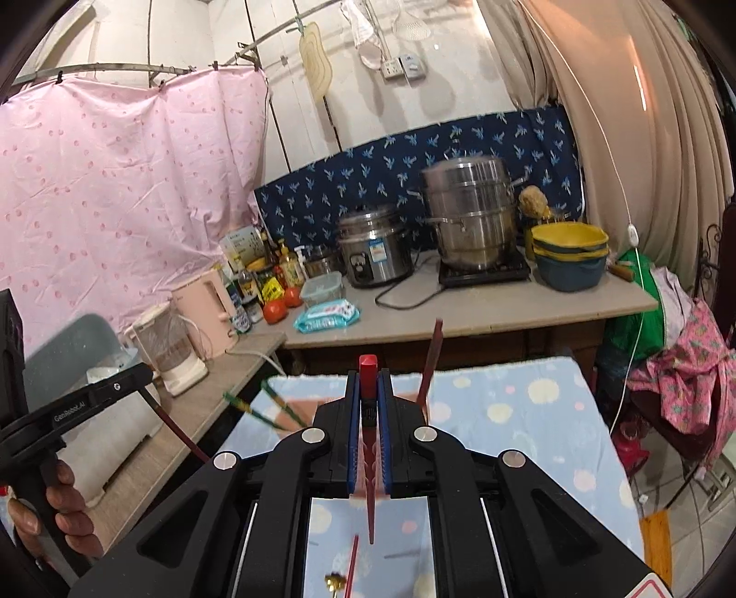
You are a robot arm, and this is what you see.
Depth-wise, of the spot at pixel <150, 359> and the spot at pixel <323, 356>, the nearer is the spot at pixel <150, 359>.
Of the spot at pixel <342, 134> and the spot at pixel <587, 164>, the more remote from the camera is the spot at pixel <342, 134>.
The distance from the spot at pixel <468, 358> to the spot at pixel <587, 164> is 826 mm.
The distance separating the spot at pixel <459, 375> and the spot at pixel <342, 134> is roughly 1137 mm.
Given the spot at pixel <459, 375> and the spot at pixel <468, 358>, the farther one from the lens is the spot at pixel <468, 358>.
